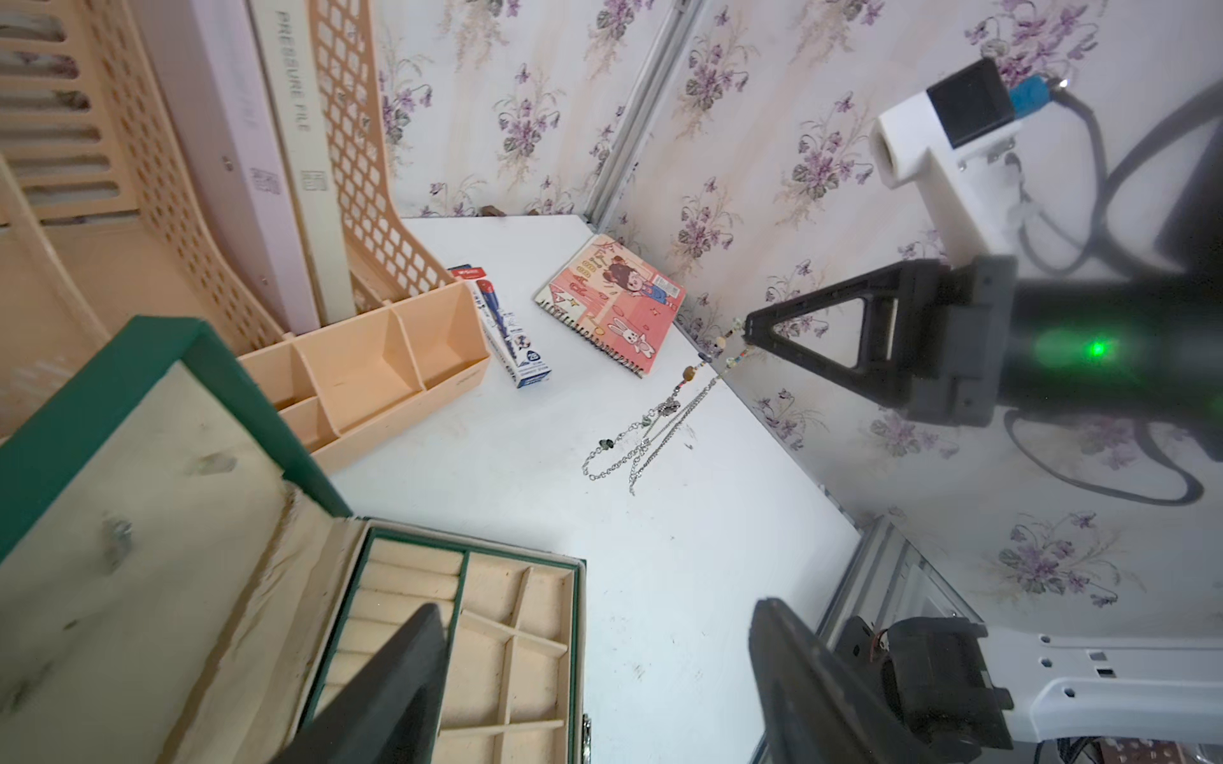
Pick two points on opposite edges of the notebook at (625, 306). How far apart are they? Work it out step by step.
Physical size ≈ 19.2 cm
Opposite edges: (566, 265), (665, 335)
Size in the image = √((665 - 566)² + (335 - 265)²) = 121 px
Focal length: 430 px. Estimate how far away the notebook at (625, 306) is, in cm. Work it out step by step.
Distance = focal length · physical size / size in the image = 430 · 19.2 / 121 = 68.2 cm
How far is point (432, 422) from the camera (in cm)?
42.7
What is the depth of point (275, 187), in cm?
24.2
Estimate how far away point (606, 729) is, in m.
0.333
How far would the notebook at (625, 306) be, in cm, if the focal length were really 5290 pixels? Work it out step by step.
Distance = focal length · physical size / size in the image = 5290 · 19.2 / 121 = 839.4 cm
